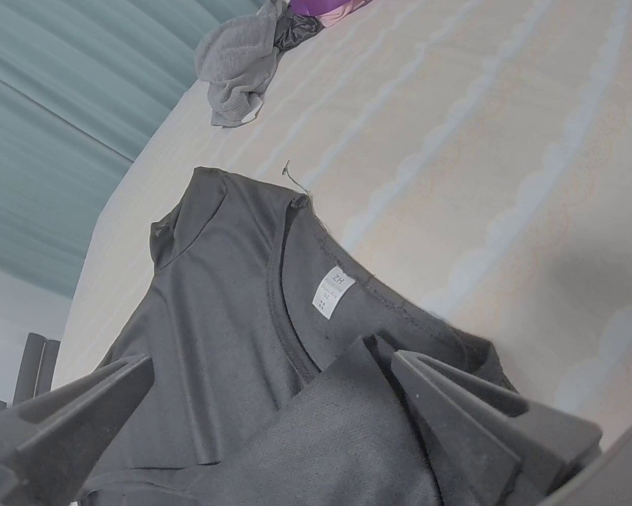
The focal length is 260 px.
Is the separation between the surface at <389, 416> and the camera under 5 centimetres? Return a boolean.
False

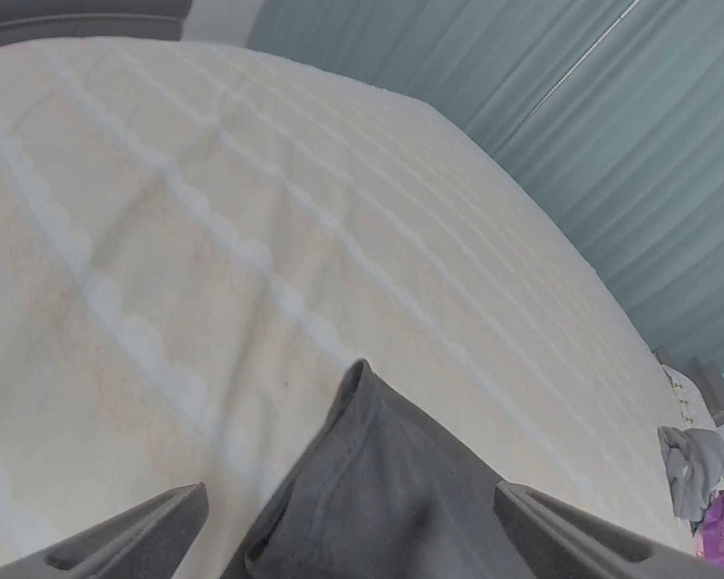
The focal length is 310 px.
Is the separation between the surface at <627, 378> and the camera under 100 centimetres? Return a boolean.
True

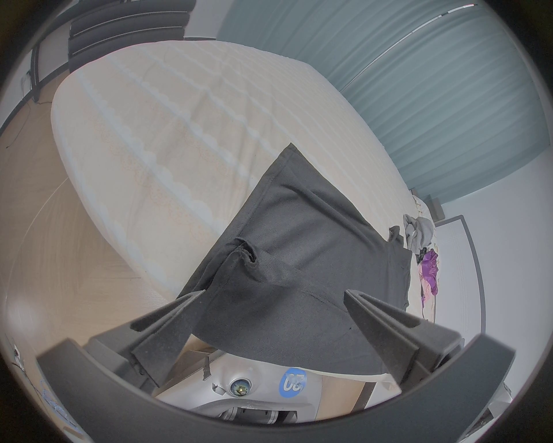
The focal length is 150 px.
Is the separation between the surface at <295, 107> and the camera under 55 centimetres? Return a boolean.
True

